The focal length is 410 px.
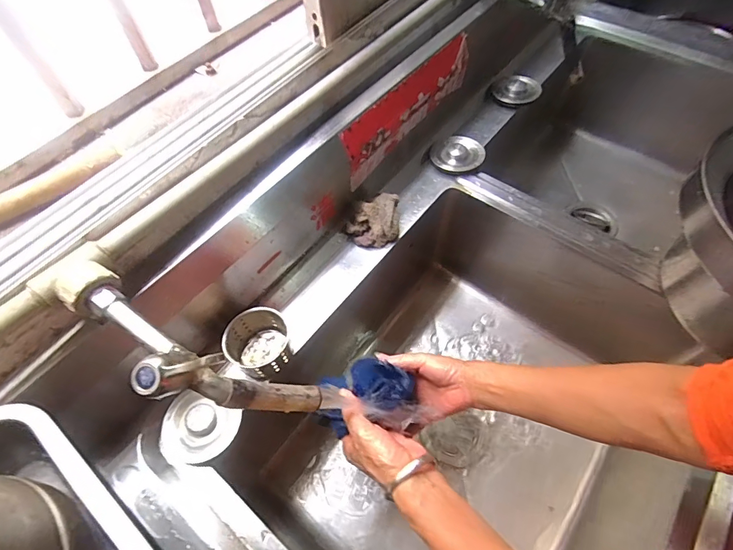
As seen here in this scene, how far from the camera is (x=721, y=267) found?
0.400m

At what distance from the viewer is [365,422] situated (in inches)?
15.97

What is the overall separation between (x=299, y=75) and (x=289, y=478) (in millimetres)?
560

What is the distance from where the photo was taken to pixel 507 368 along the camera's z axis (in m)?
0.468

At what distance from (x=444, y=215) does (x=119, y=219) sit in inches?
21.81

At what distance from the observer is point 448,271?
80.2cm

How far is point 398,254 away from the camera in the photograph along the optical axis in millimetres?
826

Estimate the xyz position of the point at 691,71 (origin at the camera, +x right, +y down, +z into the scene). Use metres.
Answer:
(0.694, -0.436, 0.868)

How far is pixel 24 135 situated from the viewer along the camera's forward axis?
0.493 metres

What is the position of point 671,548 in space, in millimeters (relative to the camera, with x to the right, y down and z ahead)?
(295, 264, 392)

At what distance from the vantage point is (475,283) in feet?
2.584

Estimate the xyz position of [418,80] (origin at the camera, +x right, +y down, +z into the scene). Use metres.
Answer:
(0.074, -0.275, 0.575)

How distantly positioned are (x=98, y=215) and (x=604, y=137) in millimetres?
1108

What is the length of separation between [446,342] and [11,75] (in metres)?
0.706

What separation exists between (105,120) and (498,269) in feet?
2.138

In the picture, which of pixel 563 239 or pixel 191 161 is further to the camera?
pixel 563 239

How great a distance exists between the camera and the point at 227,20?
2.347ft

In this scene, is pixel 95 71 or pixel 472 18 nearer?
pixel 95 71

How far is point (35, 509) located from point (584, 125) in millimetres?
1177

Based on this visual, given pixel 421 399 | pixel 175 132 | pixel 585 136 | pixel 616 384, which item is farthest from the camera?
pixel 585 136

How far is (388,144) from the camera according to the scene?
0.589 m

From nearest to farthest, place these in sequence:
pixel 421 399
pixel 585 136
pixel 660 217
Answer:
pixel 421 399 → pixel 660 217 → pixel 585 136

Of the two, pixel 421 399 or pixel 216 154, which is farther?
pixel 421 399
